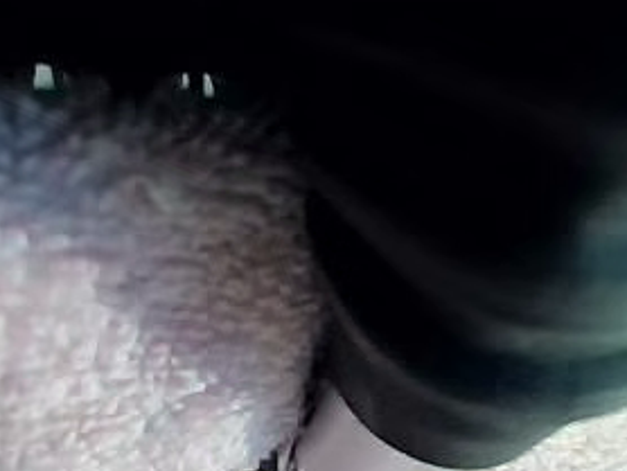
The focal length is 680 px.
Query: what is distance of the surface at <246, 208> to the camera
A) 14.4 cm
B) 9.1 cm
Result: B
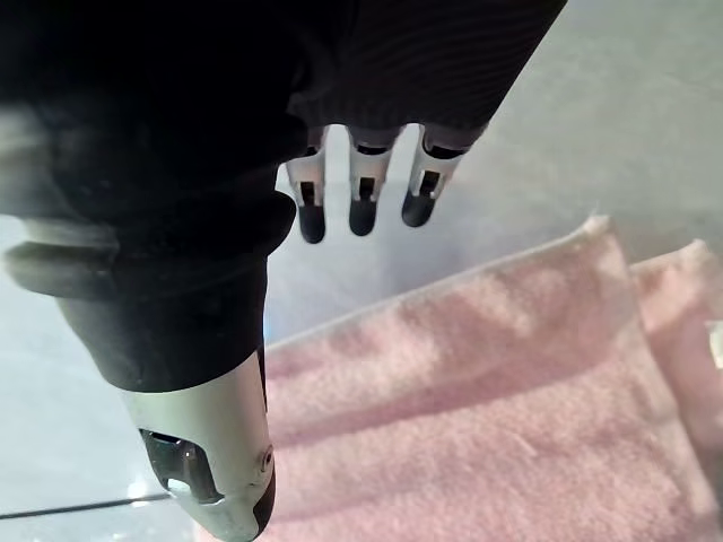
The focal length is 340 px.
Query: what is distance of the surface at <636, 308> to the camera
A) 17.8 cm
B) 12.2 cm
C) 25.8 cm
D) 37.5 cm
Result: C
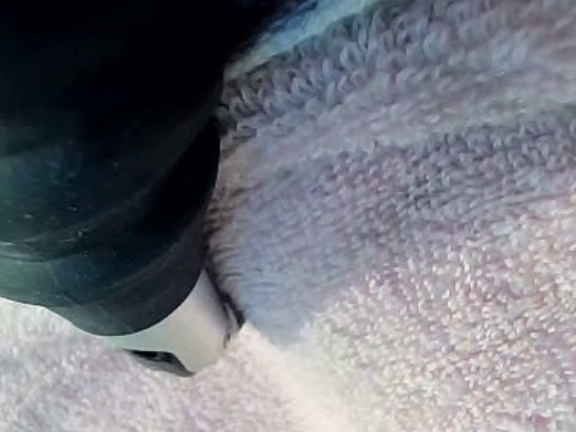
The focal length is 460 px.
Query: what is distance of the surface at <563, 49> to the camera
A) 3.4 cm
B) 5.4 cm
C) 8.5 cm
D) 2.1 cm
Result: C
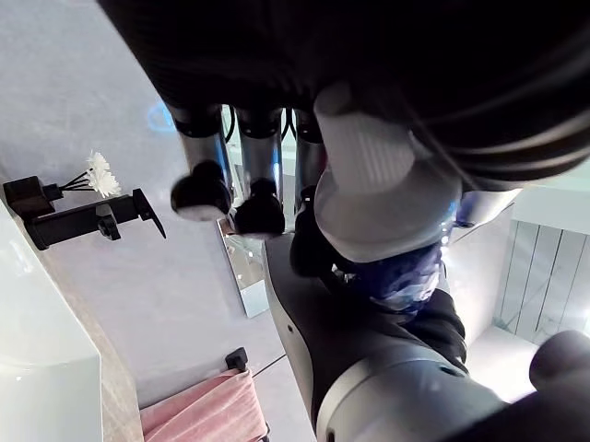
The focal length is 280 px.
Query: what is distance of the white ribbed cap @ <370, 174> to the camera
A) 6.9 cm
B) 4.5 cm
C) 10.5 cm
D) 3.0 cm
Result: A
